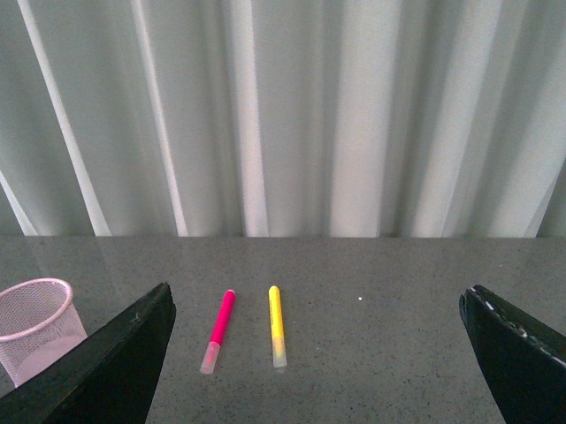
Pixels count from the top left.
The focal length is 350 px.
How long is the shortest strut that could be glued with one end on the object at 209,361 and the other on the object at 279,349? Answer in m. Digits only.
0.05

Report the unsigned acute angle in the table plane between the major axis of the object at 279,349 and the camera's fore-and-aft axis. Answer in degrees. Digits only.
4

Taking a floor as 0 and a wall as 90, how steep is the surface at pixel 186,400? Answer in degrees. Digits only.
0

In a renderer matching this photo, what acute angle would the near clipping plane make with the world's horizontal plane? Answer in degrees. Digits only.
62

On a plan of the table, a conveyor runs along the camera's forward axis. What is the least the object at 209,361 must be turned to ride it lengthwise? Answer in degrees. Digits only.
7

